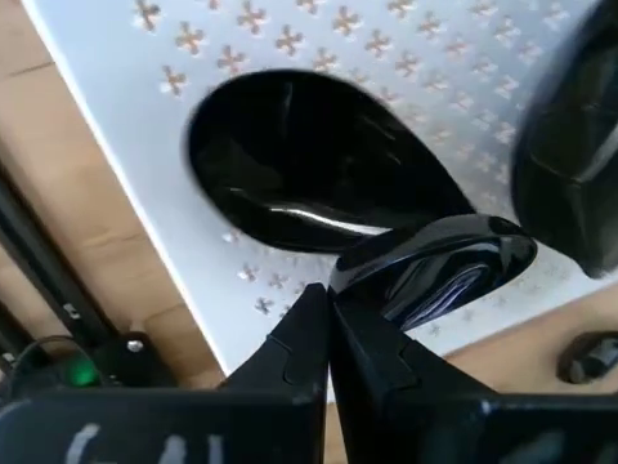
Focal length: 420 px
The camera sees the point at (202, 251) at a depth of 5.1 in.
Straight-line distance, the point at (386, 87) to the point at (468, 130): 1.4 in.
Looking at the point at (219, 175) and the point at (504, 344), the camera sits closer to the point at (219, 175).
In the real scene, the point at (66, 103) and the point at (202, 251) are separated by 6.5 in, point to point.
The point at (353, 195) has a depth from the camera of 4.9 in.
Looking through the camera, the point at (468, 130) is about 5.4 in away.
